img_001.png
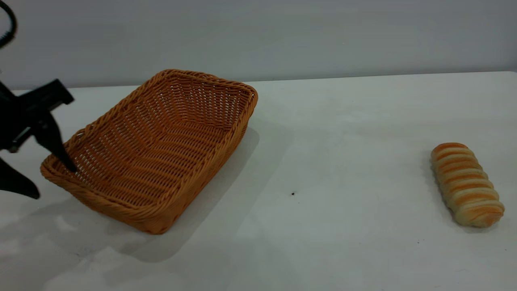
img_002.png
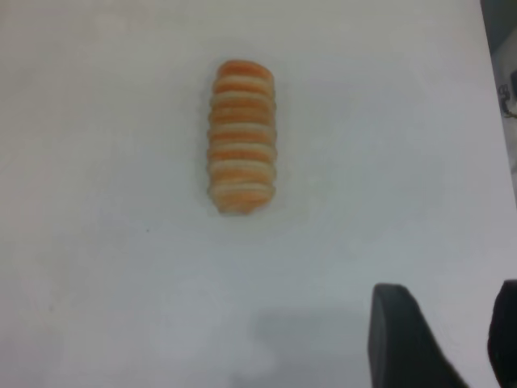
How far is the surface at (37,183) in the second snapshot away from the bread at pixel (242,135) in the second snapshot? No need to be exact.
19 cm
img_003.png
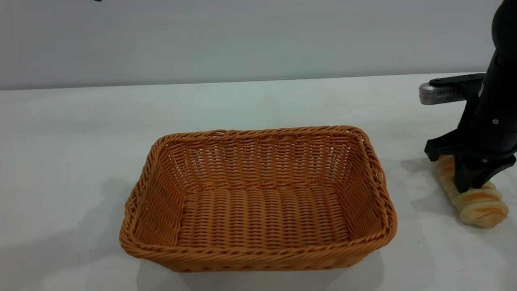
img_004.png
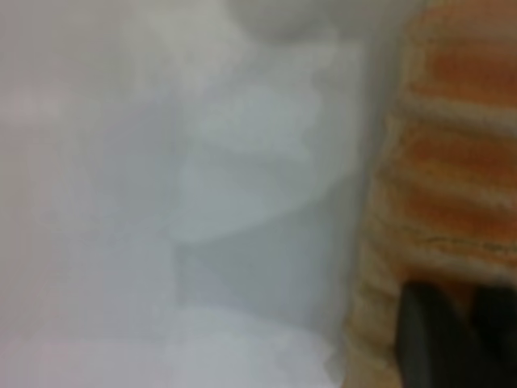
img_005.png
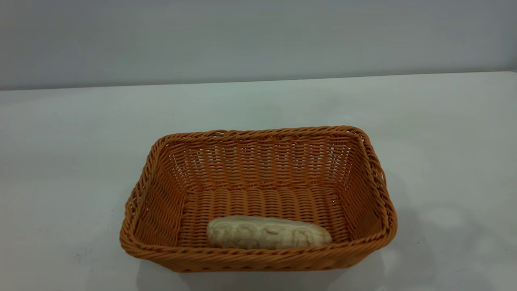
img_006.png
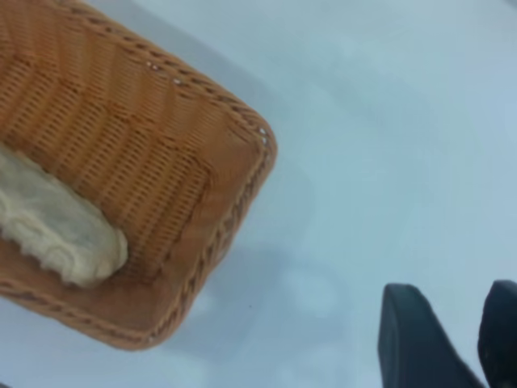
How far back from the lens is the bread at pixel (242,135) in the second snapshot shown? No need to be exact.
43 cm
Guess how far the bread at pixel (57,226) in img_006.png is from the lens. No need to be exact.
36 cm
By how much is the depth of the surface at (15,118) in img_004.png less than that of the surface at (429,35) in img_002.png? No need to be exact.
39 cm
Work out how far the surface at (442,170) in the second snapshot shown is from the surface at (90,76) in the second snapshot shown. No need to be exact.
36 cm
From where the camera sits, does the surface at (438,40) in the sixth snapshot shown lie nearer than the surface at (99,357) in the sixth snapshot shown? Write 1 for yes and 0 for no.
0
